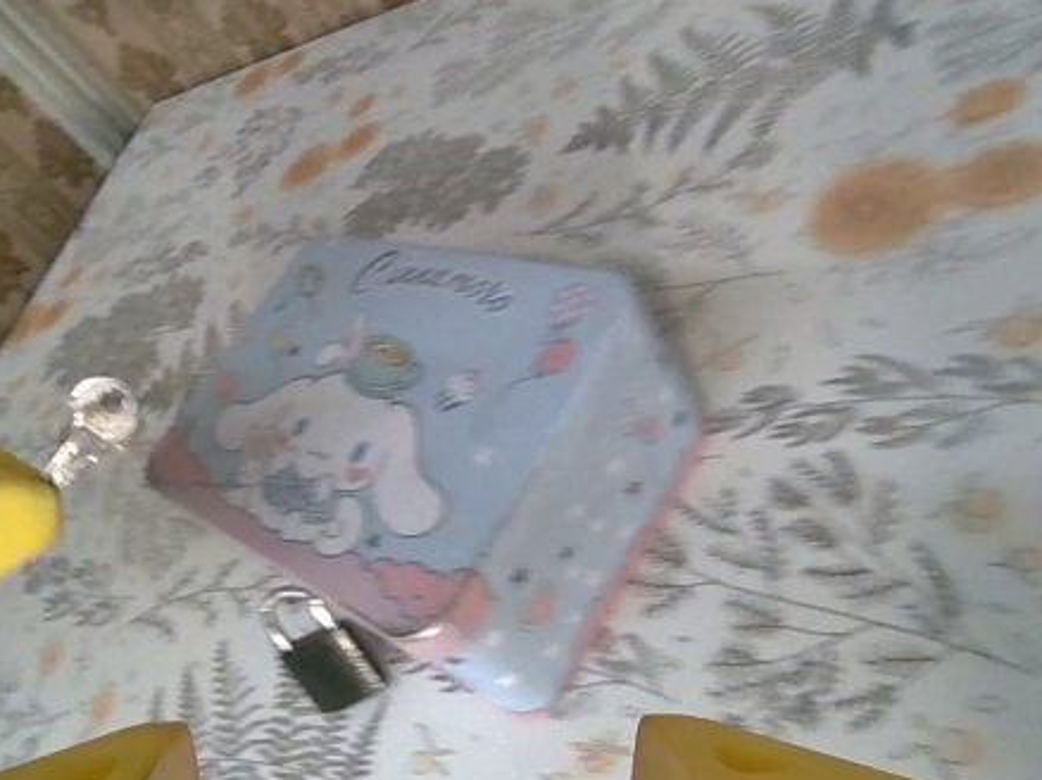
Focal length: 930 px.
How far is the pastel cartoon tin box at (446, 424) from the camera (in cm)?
29.6
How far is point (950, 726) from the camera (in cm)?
23.5
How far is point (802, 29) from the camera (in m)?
0.414
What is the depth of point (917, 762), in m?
0.235
